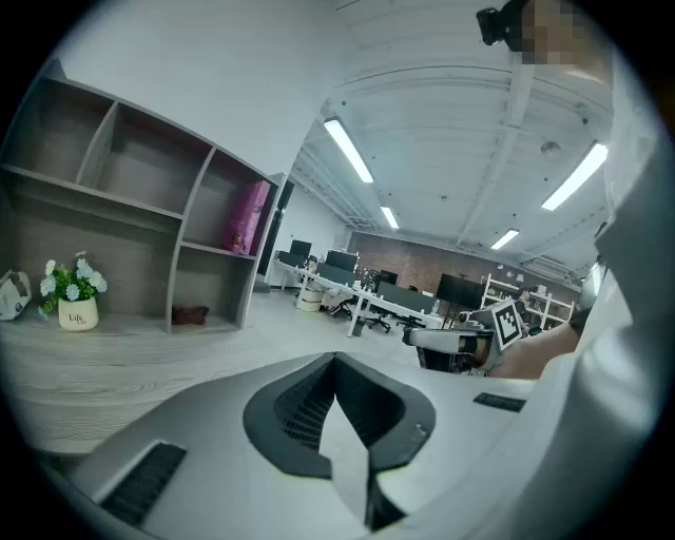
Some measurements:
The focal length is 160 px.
Depth of point (464, 238) from the viewer? Approx. 3804 millimetres.
point (275, 145) vs point (317, 399), which is further away Point (275, 145).
ok so point (340, 388) and point (477, 292), which one is further away from the camera in this shot Point (477, 292).
Pick the farther one: point (310, 124) or point (375, 166). Point (375, 166).
